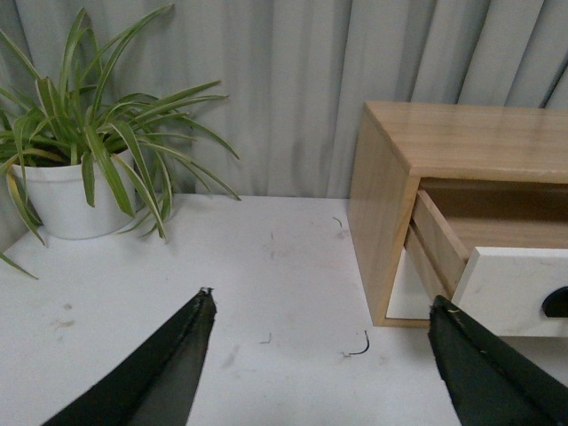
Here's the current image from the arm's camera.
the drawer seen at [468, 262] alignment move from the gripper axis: Right: 11.7 centimetres, down: 7.7 centimetres
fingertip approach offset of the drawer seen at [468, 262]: 11.6 centimetres
